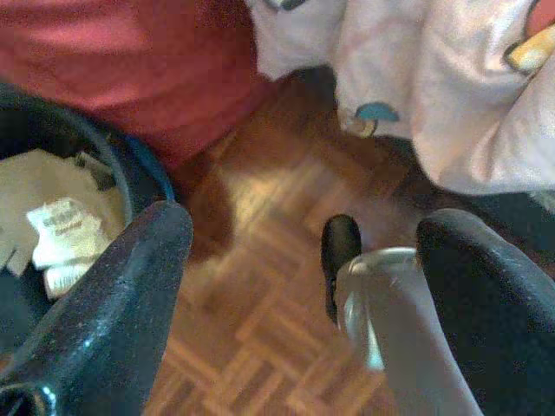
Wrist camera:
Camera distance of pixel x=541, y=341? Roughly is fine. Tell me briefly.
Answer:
The camera is 6 centimeters from pixel x=541, y=341.
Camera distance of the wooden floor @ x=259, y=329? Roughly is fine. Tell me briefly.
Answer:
The camera is 64 centimeters from the wooden floor @ x=259, y=329.
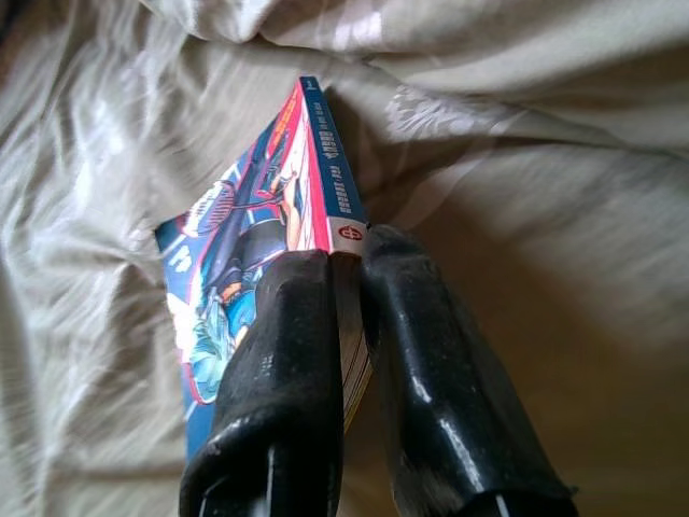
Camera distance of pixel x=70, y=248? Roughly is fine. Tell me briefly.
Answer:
The camera is 38 centimeters from pixel x=70, y=248.
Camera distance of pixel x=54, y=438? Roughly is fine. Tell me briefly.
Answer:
The camera is 28 centimeters from pixel x=54, y=438.
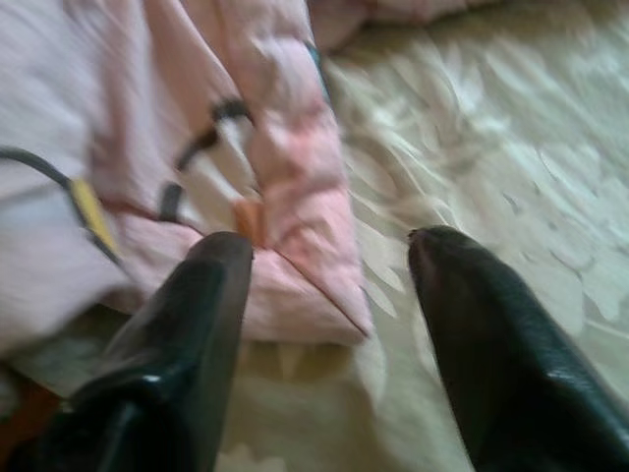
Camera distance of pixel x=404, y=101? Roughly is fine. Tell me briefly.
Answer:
The camera is 23 centimeters from pixel x=404, y=101.
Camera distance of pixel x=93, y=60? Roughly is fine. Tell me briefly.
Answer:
The camera is 16 centimeters from pixel x=93, y=60.
